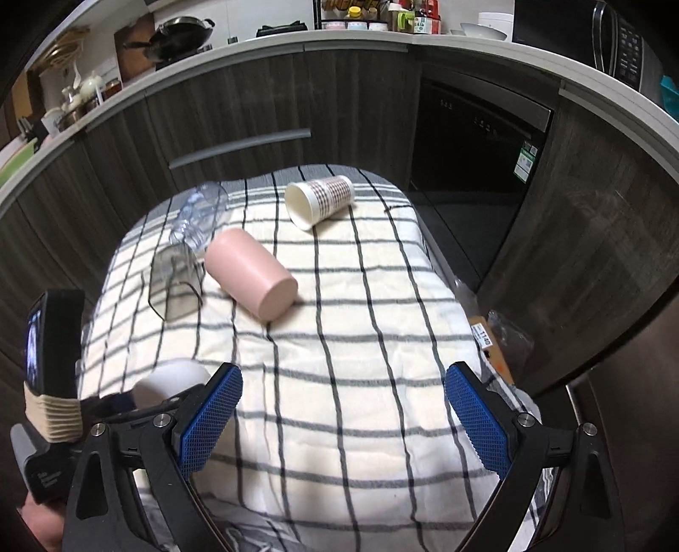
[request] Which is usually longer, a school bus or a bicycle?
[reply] A school bus is usually much longer than a bicycle.
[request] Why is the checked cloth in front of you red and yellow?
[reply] The checked cloth isn't red and yellow; it's white with dark lines.
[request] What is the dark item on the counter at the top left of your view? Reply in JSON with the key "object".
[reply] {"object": "wok"}
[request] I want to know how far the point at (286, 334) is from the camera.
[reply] Approx. 281mm
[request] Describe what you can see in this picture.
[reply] Several cups and a clear container lie on a covered surface in a kitchen, with my gripper's two jaws in the foreground and cabinets and a countertop behind.
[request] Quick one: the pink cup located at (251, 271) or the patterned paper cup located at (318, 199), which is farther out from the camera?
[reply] The patterned paper cup
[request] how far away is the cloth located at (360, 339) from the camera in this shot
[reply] Approx. 276mm
